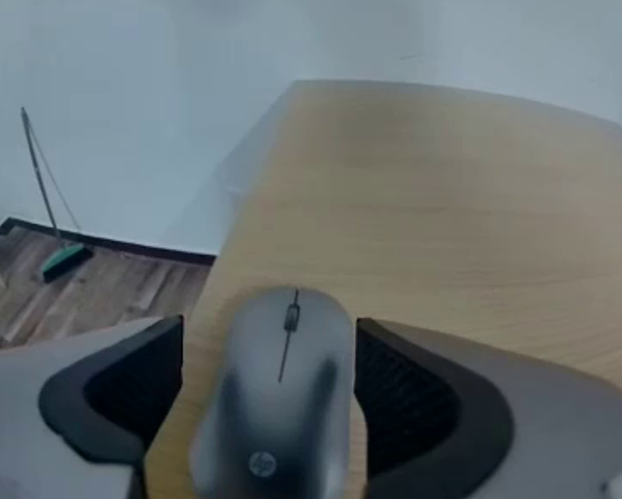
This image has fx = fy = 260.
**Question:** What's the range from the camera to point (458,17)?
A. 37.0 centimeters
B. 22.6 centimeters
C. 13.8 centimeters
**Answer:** A. 37.0 centimeters

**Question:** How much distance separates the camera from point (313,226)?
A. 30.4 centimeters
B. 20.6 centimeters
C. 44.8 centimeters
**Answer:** B. 20.6 centimeters

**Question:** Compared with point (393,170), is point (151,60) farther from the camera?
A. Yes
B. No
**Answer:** A. Yes

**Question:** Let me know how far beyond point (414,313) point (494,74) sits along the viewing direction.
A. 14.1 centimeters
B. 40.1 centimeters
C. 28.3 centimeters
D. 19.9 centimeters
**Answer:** C. 28.3 centimeters

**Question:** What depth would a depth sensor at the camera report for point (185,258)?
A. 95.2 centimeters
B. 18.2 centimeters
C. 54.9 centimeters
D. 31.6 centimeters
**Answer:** A. 95.2 centimeters

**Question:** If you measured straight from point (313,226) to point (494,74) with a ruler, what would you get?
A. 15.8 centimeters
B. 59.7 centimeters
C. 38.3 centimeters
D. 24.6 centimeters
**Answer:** B. 59.7 centimeters

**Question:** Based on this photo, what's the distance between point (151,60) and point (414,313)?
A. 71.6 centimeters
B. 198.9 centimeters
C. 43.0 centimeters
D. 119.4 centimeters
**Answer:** A. 71.6 centimeters

